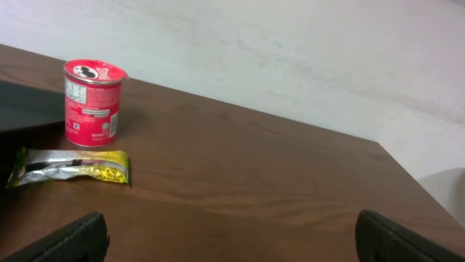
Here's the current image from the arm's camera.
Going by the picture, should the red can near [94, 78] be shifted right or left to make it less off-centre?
right

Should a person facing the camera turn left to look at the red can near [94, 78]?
no

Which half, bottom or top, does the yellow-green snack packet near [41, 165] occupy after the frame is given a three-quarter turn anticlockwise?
top

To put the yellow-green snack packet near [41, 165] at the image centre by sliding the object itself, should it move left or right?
right

